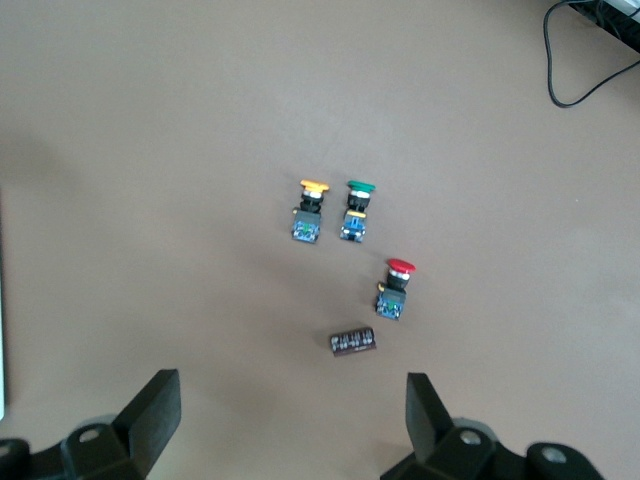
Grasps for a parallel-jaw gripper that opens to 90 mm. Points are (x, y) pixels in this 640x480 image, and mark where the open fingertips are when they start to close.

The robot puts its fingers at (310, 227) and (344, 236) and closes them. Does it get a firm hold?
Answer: No

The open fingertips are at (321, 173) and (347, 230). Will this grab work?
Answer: No

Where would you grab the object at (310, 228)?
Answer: [[288, 207], [329, 216]]

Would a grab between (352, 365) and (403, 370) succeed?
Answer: No

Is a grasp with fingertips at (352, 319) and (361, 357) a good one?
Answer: Yes

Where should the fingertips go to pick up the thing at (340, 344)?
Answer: [[349, 324], [356, 355]]

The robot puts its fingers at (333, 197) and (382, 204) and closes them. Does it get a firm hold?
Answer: Yes

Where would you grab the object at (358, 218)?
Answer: [[337, 207], [372, 214]]

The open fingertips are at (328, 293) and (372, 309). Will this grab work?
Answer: No

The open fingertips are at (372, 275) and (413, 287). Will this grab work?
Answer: Yes

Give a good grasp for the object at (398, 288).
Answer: [[371, 280], [411, 292]]

